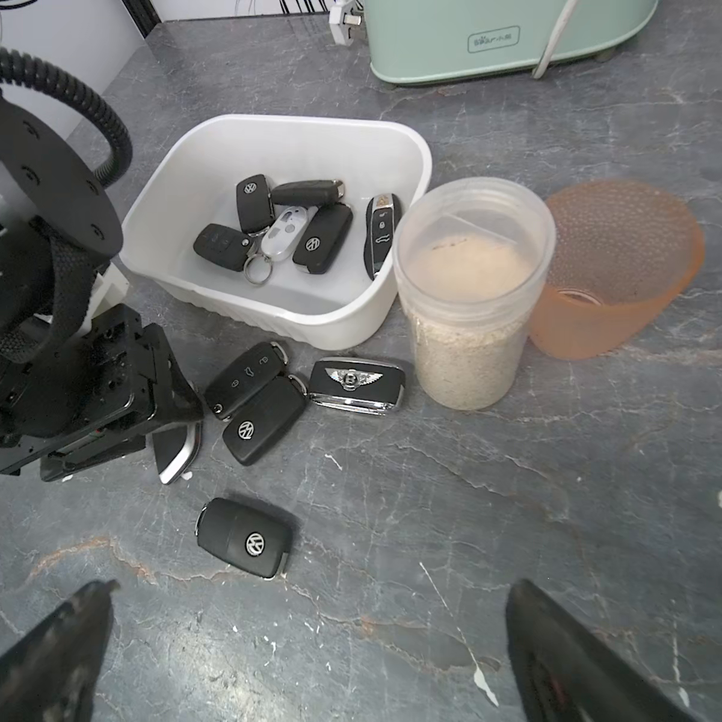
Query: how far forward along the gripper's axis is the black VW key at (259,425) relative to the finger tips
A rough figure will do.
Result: Approximately 0.18m
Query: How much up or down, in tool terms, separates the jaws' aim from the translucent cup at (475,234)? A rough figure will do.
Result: Up 0.06m
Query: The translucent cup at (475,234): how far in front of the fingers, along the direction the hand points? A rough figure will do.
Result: Approximately 0.11m
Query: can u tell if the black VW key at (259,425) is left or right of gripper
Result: Left
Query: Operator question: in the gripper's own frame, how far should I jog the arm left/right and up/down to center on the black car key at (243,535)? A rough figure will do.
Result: Left 0.04m, down 0.12m
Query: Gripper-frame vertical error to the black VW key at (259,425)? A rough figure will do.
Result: Down 0.08m
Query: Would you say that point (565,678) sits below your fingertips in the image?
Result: Yes
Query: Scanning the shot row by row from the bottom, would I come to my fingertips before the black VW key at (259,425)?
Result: Yes
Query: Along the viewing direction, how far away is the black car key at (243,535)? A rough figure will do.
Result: Approximately 0.26m
